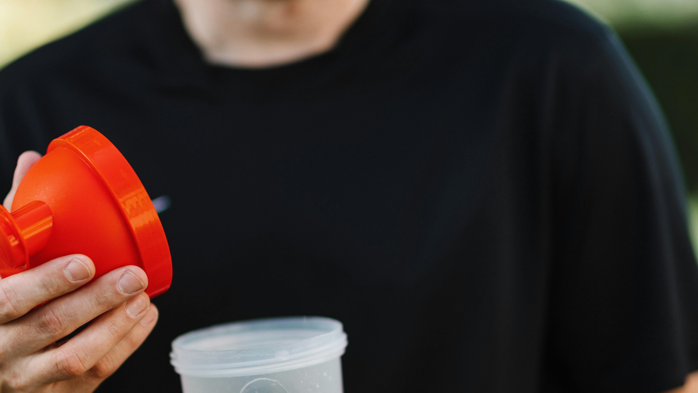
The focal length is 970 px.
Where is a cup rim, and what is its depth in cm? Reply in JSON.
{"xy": [263, 355], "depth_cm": 52.0}
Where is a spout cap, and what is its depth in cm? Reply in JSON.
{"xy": [19, 233], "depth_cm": 46.0}
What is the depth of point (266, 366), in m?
0.52
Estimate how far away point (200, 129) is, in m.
0.70
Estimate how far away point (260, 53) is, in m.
0.71
